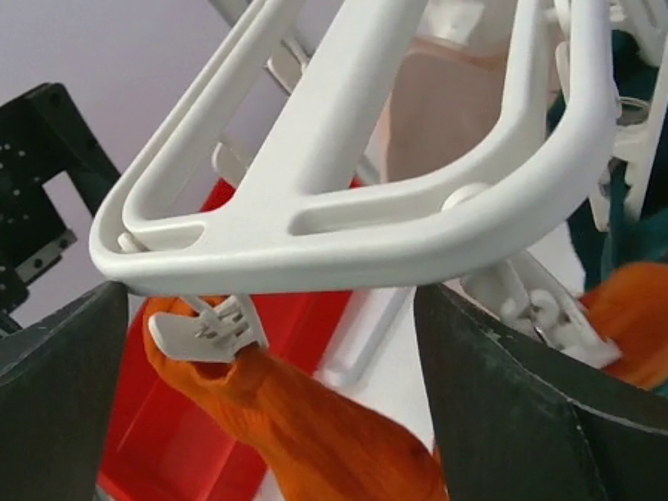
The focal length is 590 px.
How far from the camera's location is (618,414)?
7.4 centimetres

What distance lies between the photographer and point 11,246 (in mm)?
322

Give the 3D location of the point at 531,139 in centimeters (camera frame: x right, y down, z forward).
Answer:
(3.9, -2.2, 11.9)

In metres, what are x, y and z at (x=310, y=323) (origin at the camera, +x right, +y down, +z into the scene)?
(-0.026, 0.077, 0.629)

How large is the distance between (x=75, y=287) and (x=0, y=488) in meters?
0.913

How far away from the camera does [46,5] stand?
749mm

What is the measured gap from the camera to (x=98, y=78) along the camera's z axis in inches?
32.35

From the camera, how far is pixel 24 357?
3.51 inches

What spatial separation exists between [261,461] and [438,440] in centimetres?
50.5

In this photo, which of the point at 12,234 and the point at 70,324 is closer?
the point at 70,324

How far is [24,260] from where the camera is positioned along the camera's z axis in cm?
32.8

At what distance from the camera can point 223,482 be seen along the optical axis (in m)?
0.565

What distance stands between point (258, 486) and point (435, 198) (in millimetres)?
558

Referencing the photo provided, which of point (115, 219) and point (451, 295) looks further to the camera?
point (115, 219)

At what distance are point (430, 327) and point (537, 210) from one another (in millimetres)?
42

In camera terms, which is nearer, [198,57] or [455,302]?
[455,302]

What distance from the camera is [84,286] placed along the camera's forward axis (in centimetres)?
91.9
